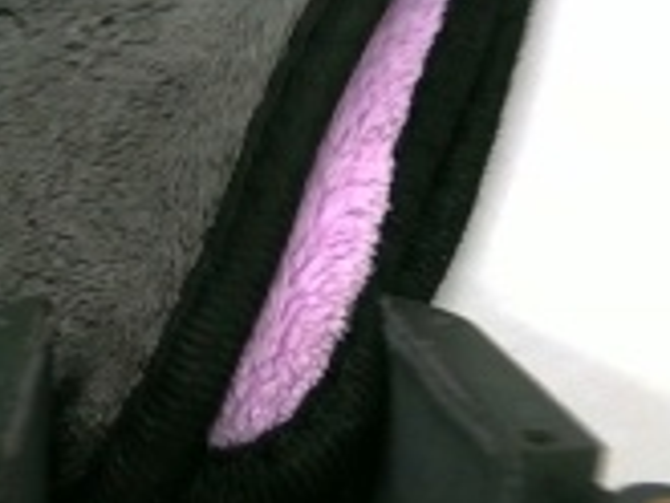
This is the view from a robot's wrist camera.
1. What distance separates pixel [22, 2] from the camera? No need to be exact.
around 14cm
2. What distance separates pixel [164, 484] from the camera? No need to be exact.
around 9cm
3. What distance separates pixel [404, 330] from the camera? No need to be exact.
around 9cm
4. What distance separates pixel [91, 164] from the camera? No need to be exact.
around 12cm
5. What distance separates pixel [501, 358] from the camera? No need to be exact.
around 9cm
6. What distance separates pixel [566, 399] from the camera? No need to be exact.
around 11cm
